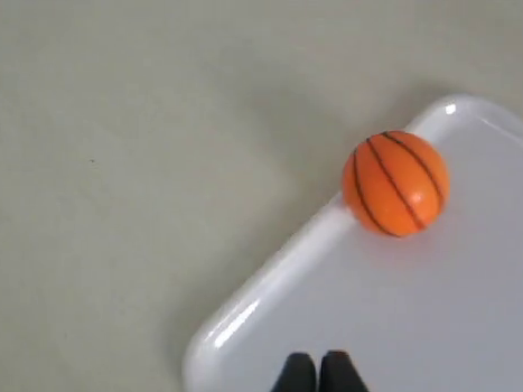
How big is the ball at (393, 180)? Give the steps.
Physical span: about 5.8 cm
Endpoints: (358, 145), (434, 221)
Span in pixels = sqrt((434 - 358)^2 + (221 - 145)^2) = 107 px
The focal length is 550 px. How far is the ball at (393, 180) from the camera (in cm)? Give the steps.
Distance = focal length * physical span / span in pixels = 550 * 5.8 / 107 = 29.8 cm
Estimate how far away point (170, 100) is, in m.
0.38
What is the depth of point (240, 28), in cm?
40.9
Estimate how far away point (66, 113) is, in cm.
38.4
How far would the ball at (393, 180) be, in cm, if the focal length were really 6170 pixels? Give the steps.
Distance = focal length * physical span / span in pixels = 6170 * 5.8 / 107 = 334.4 cm
